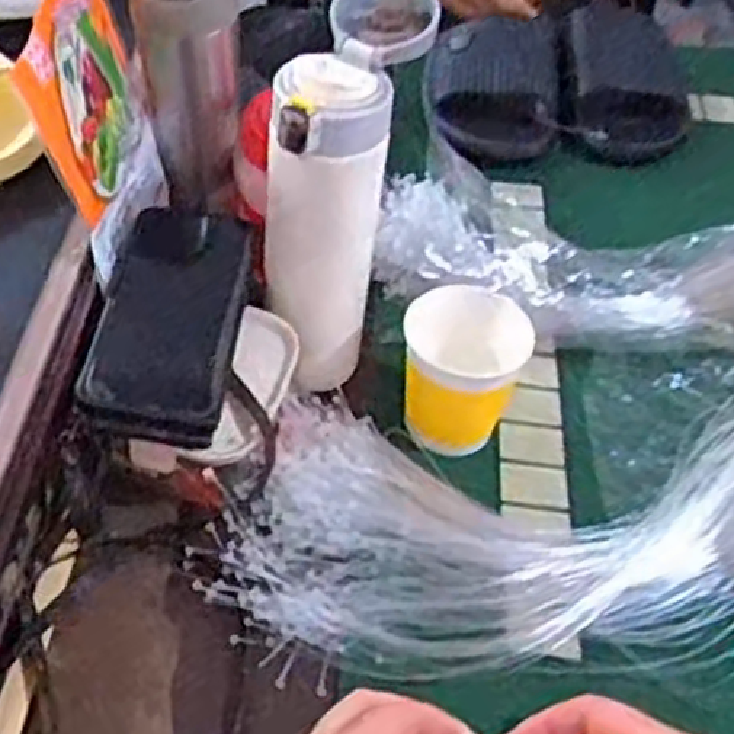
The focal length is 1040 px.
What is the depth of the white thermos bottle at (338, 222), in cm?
59.1
